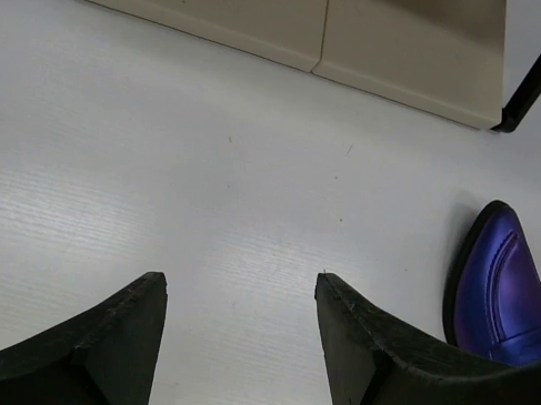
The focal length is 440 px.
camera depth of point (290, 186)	42.8 centimetres
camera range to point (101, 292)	35.2 centimetres
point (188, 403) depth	36.0 centimetres
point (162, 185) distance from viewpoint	38.5 centimetres
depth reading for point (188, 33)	41.6 centimetres
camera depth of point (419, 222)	47.3 centimetres
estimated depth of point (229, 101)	42.0 centimetres
